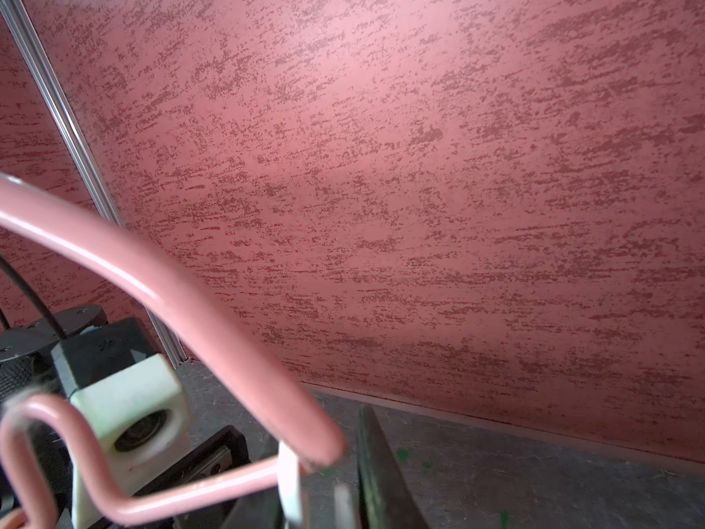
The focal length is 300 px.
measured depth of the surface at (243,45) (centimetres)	43.7
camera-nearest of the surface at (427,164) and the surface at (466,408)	surface at (427,164)
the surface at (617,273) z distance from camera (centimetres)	40.0
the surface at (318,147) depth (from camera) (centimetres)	46.2
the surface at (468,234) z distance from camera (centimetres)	43.8
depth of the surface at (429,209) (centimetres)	44.3
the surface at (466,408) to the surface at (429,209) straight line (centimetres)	36.0
